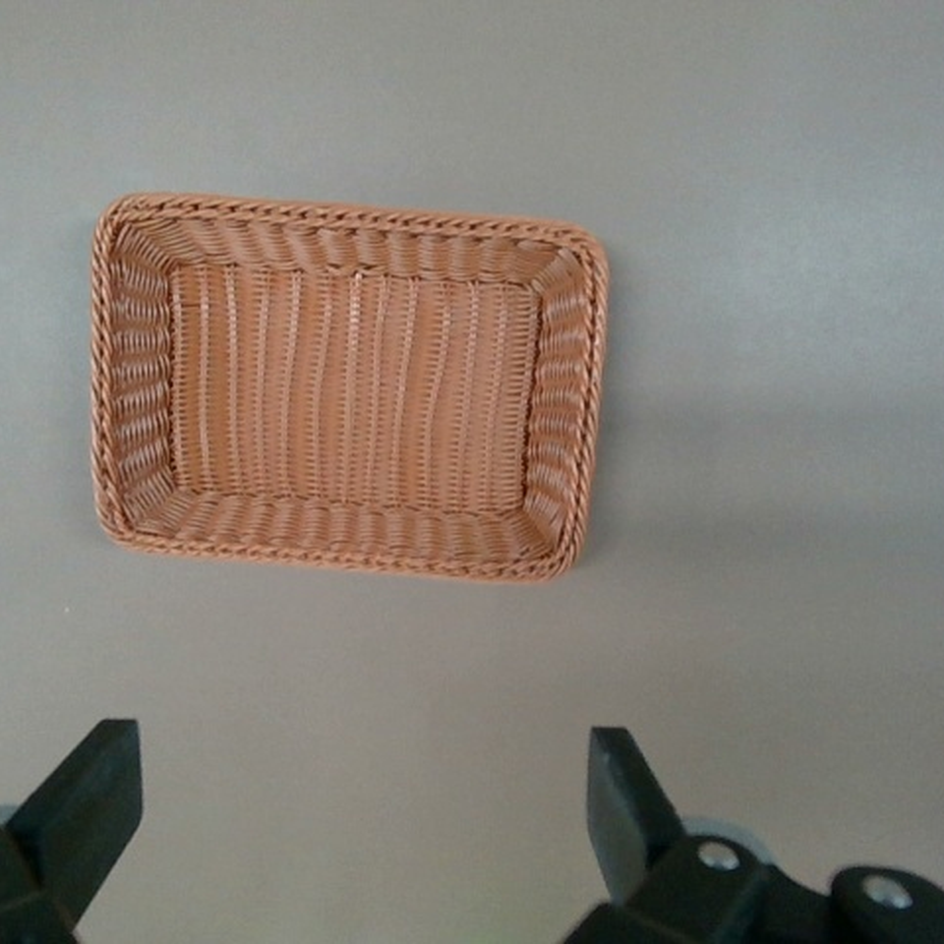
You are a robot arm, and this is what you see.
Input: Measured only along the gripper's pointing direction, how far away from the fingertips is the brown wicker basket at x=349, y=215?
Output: 35.7 centimeters
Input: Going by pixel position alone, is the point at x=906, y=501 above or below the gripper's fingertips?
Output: above
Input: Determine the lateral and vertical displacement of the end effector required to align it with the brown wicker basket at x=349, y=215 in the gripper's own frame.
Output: 3.3 centimeters to the left, 20.7 centimeters up
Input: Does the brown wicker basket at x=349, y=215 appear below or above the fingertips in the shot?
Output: above
